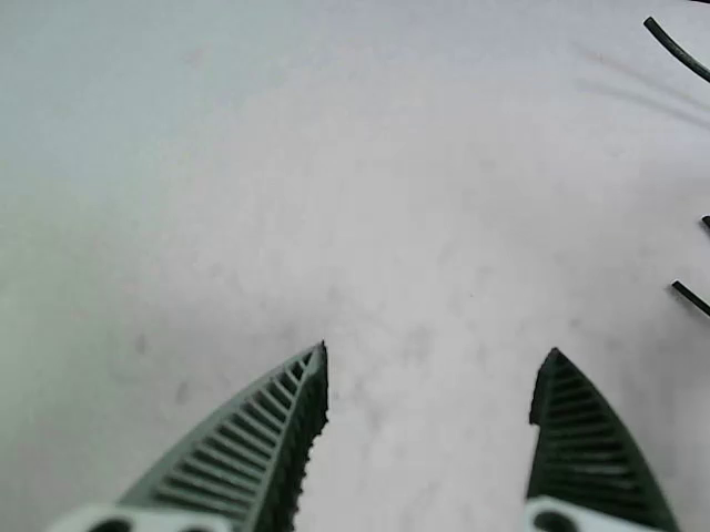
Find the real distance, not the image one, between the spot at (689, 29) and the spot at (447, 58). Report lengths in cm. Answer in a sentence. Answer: Taking depth into account, the spot at (689, 29) and the spot at (447, 58) are 17.4 cm apart.
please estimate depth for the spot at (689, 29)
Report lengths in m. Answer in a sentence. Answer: The distance between the lens and the spot at (689, 29) is 0.342 m.
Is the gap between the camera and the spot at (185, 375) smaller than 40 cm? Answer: Yes
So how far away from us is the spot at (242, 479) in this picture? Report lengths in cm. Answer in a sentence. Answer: Relative to the camera, the spot at (242, 479) sits at a depth of 8.5 cm.
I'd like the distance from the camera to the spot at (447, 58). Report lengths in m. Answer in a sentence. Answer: Along the camera's viewing axis, the spot at (447, 58) is 0.322 m out.
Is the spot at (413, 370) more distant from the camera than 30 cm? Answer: No
